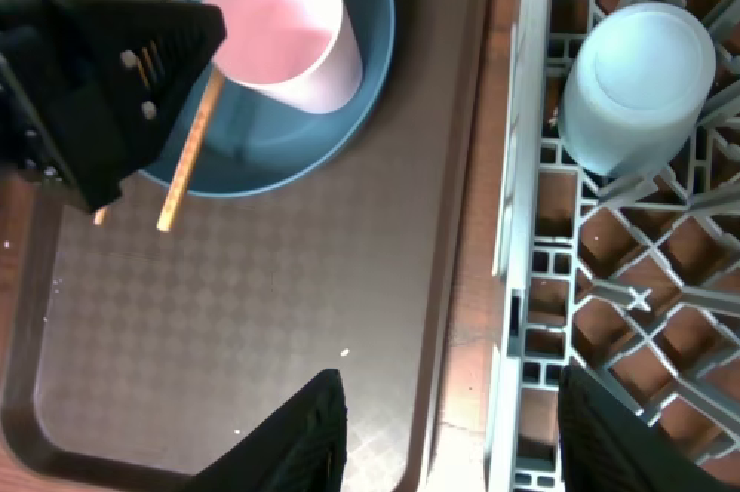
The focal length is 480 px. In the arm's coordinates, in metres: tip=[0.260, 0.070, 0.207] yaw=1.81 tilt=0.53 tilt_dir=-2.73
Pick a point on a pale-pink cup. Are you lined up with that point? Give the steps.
Pale-pink cup: at (288, 54)
Going straight down, the gripper lands at: (476, 316)
Offset right in the image: about -0.098 m
Offset up in the image: about 0.144 m
Image right, in the arm's axes = (cos(yaw), sin(yaw)) = (cos(1.81), sin(1.81)) = (-0.237, 0.972)
Image up, in the arm's axes = (-sin(yaw), cos(yaw)) = (-0.972, -0.237)
Move = offset right * image right + offset up * image up = -0.098 * (-0.237, 0.972) + 0.144 * (-0.972, -0.237) = (-0.117, -0.129) m
Goal = tip + move = (0.260, 0.070) + (-0.117, -0.129) = (0.143, -0.059) m
Length of the move = sqrt((-0.117)^2 + (-0.129)^2) = 0.174 m
Lined up (within 0.02 m)? 0.174 >= 0.02, so no
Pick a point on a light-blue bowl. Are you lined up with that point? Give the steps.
Light-blue bowl: at (272, 143)
Going straight down, the gripper lands at: (476, 316)
Offset right in the image: about -0.138 m
Offset up in the image: about 0.115 m
Image right, in the arm's axes = (cos(yaw), sin(yaw)) = (cos(1.81), sin(1.81)) = (-0.237, 0.972)
Image up, in the arm's axes = (-sin(yaw), cos(yaw)) = (-0.972, -0.237)
Move = offset right * image right + offset up * image up = -0.138 * (-0.237, 0.972) + 0.115 * (-0.972, -0.237) = (-0.079, -0.161) m
Goal = tip + move = (0.260, 0.070) + (-0.079, -0.161) = (0.181, -0.091) m
Length of the move = sqrt((-0.079)^2 + (-0.161)^2) = 0.179 m
Lined up (within 0.02 m)? 0.179 >= 0.02, so no
